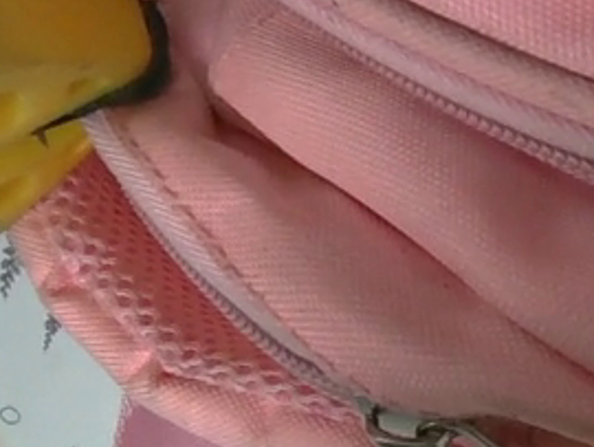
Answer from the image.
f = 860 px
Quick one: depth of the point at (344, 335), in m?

0.109

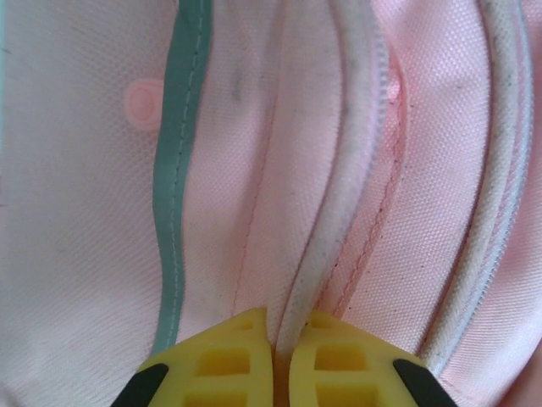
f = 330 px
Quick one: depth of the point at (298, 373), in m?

0.060

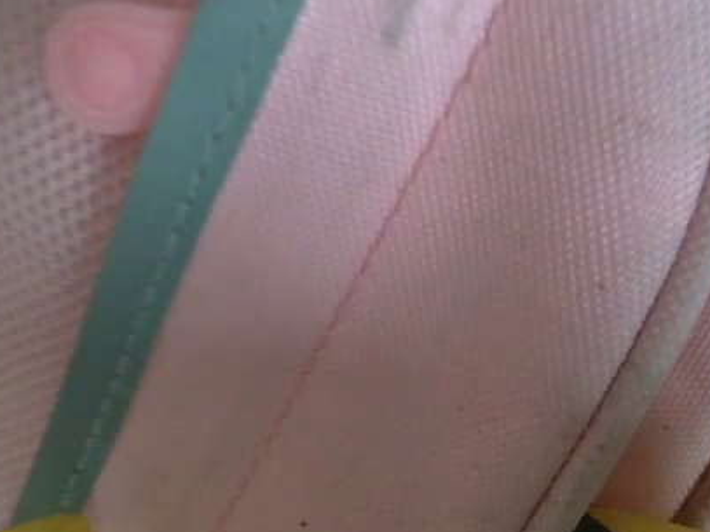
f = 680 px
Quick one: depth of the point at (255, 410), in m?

0.085

